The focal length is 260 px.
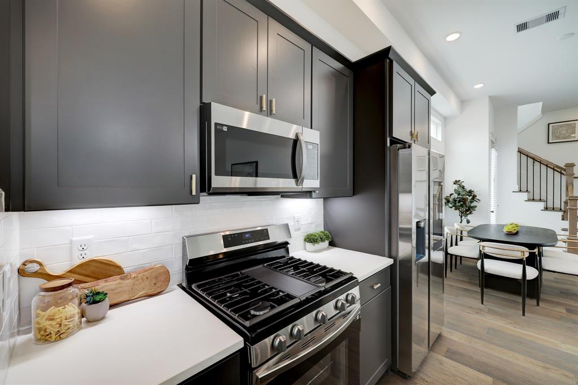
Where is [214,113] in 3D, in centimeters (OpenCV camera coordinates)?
(-33, -36, 116)

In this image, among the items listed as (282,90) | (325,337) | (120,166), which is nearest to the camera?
(120,166)

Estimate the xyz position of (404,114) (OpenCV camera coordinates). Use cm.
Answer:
(95, -64, 210)

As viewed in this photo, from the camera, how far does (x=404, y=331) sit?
1.91m

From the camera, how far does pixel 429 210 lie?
2.12m

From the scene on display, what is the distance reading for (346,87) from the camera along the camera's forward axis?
2.05m

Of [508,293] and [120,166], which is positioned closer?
[120,166]

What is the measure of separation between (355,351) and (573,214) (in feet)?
19.5

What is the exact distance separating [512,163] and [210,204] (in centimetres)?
665

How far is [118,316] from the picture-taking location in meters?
1.07

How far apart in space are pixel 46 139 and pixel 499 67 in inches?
198

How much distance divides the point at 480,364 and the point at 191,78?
2874 mm

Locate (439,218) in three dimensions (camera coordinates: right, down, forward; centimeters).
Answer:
(134, 23, 229)

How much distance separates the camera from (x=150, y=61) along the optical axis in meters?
1.03

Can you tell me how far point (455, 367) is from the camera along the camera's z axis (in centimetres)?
204

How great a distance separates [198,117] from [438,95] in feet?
13.7

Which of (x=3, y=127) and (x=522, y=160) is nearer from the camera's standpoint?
(x=3, y=127)

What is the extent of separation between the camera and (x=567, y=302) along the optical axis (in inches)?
121

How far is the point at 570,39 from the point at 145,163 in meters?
4.65

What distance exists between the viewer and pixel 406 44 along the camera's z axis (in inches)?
113

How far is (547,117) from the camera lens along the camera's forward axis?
606 centimetres

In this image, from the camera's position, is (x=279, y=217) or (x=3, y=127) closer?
(x=3, y=127)

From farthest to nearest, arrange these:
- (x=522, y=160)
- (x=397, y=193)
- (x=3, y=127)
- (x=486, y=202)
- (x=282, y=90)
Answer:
(x=522, y=160), (x=486, y=202), (x=397, y=193), (x=282, y=90), (x=3, y=127)
